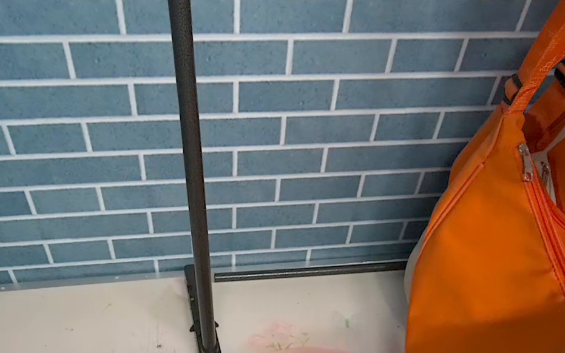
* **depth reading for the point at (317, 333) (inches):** 20.3
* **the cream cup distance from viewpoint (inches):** Not in the image
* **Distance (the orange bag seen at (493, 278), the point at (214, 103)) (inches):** 13.7
